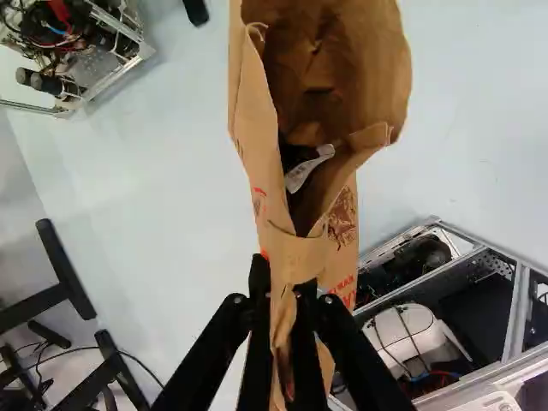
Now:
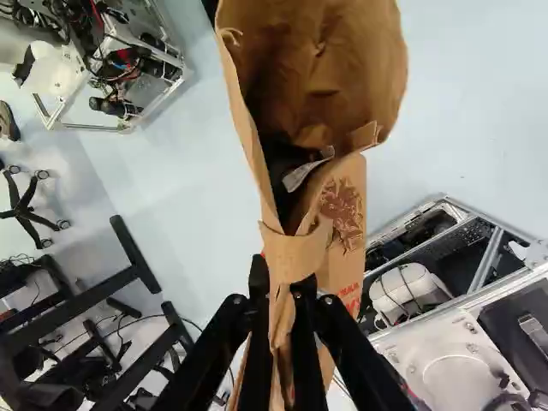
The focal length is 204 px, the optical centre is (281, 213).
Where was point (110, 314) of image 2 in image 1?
[33, 341]
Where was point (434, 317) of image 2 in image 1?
[458, 397]
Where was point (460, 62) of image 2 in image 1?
[456, 75]
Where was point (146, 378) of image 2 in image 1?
out of view
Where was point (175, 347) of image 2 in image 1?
[110, 386]
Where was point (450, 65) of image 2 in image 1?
[446, 78]
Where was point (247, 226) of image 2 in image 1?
[209, 242]
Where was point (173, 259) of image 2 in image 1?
[113, 278]
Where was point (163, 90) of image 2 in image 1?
[114, 68]
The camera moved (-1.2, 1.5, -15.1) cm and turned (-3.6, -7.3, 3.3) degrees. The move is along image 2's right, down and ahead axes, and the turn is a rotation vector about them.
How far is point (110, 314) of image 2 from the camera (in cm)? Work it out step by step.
Same point in image 1: (33, 341)
Lens distortion: too large to triangulate
Estimated depth ≈ 167.7 cm
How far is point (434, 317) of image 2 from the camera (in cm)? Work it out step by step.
Same point in image 1: (458, 397)
Lens distortion: too large to triangulate
Estimated depth ≈ 39.3 cm
